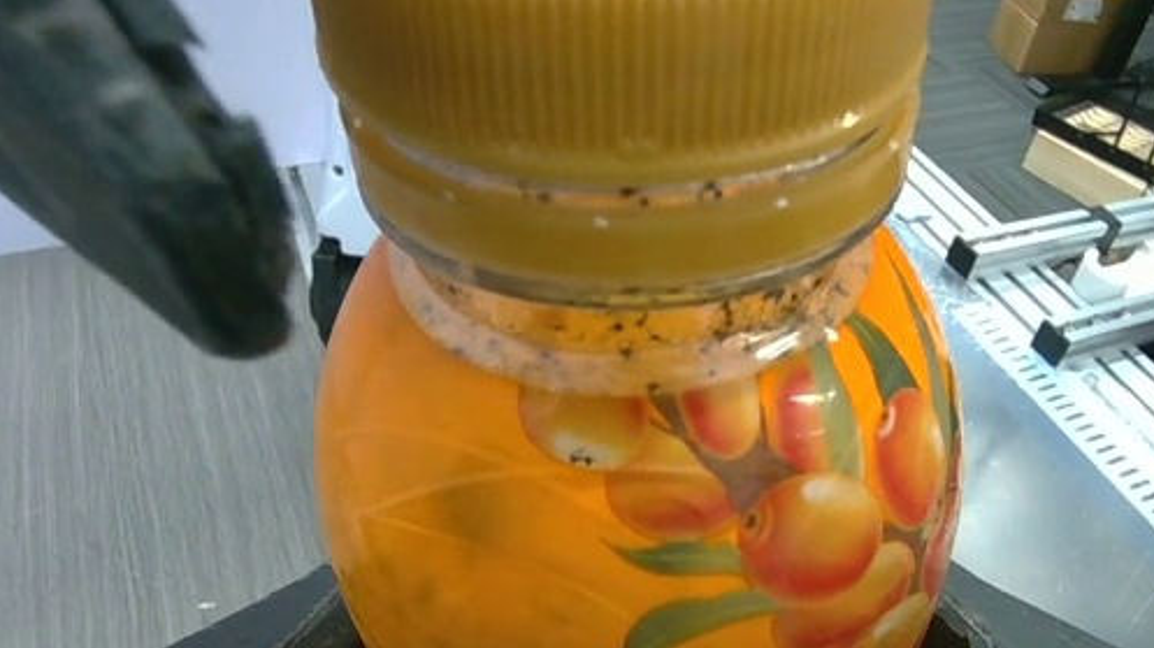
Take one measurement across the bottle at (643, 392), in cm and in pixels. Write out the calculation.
Physical span ~ 5.9 cm
Edge pixels: (320, 402), (953, 383)
Span in pixels = sqrt((953 - 320)**2 + (402 - 383)**2) = 633 px
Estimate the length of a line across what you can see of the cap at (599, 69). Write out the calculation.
Physical span ~ 4.1 cm
Edge pixels: (326, 69), (920, 69)
Span in pixels = 920 - 326 = 594 px
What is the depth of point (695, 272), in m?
0.063
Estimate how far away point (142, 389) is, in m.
0.588
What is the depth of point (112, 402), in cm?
57.7
